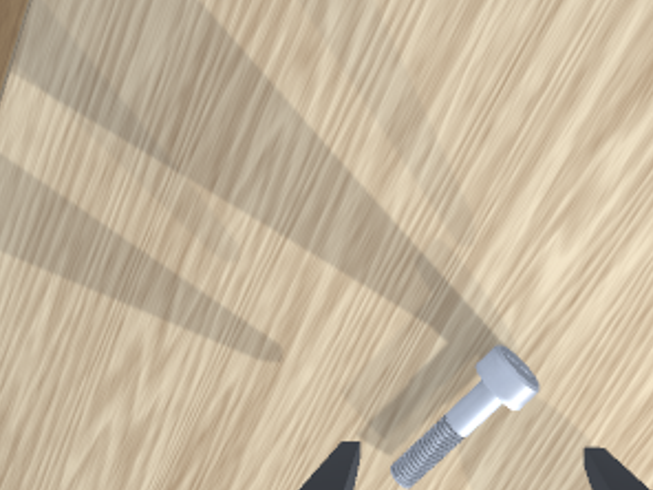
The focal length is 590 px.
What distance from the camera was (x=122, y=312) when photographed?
0.654ft

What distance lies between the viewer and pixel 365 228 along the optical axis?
0.180 m

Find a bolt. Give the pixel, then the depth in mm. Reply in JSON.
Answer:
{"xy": [468, 413], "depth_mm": 175}

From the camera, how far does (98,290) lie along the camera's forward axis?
0.651 feet

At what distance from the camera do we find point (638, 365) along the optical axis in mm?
177

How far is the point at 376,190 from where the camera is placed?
177mm

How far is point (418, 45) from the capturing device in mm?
165

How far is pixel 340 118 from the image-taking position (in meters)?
0.173

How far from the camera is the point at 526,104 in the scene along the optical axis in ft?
0.538
